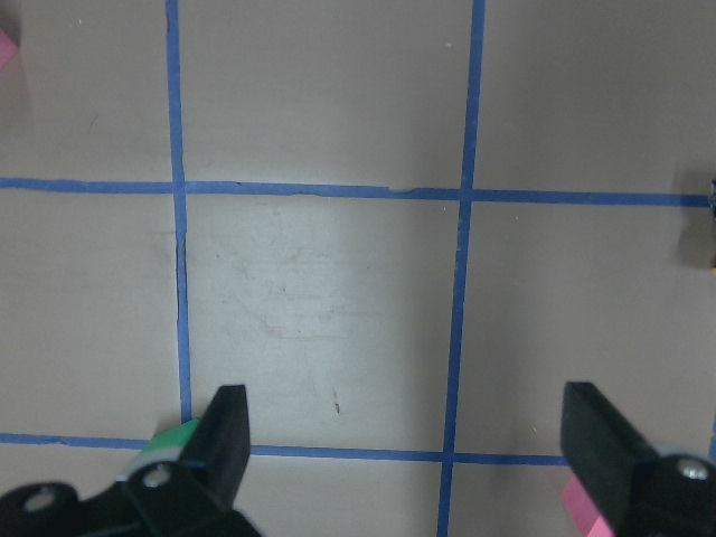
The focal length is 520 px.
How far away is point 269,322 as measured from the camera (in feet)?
1.479

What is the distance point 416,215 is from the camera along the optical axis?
0.435m

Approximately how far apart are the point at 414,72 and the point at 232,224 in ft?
0.645

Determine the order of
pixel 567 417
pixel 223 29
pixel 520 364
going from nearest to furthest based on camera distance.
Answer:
1. pixel 567 417
2. pixel 223 29
3. pixel 520 364

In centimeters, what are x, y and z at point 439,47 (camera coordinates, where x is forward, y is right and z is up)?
(41.7, 6.1, 17.7)

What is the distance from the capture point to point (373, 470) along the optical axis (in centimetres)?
46.8

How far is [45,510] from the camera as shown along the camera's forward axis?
0.087 meters

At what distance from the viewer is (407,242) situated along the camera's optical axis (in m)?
0.438

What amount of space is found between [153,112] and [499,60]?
0.286m

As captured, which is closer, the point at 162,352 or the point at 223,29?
the point at 223,29

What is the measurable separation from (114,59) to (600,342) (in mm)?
472

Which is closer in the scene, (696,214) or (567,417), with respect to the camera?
(567,417)

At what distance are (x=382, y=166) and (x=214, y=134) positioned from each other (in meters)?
0.142

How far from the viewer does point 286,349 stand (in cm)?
45.4

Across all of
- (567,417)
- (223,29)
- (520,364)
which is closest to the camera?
(567,417)

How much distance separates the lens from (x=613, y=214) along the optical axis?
432 millimetres

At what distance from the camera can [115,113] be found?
42.9 centimetres

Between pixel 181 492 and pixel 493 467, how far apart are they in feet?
1.398

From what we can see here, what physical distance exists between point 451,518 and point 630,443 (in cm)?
41.3

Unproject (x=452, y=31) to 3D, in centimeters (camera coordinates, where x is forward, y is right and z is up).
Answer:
(41.5, 7.2, 18.9)

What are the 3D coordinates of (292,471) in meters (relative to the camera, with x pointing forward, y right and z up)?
(0.470, -0.064, -0.186)

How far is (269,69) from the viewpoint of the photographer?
421 mm

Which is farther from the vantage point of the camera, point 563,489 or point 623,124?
point 563,489
